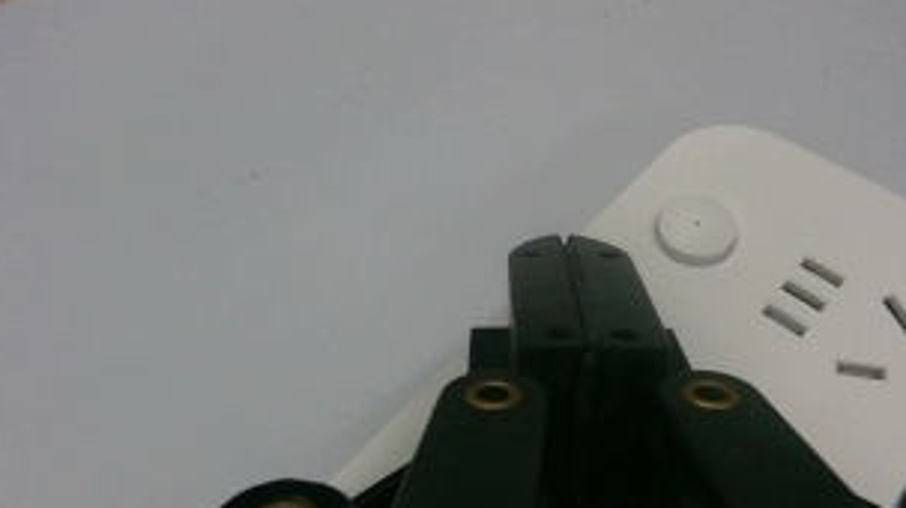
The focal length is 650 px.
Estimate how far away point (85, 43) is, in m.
0.215
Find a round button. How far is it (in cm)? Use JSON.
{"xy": [698, 231], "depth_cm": 12.0}
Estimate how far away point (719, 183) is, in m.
0.128
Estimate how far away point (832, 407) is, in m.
0.104
